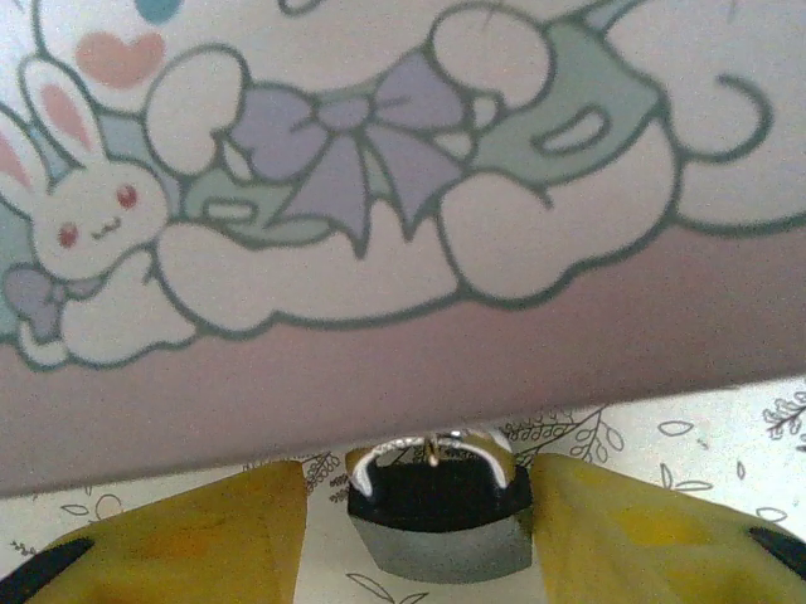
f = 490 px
Depth from the camera, the light blue tin at [414, 189] as reference: is the padlock at [438, 519] farther or closer?
Answer:
Farther
In the camera frame, which vertical direction should the end effector take to move toward the light blue tin at [414, 189]: up or down?
Answer:
Up
in the picture, is the light blue tin at [414, 189] down or up relative to the padlock at [438, 519]?
Answer:
Up
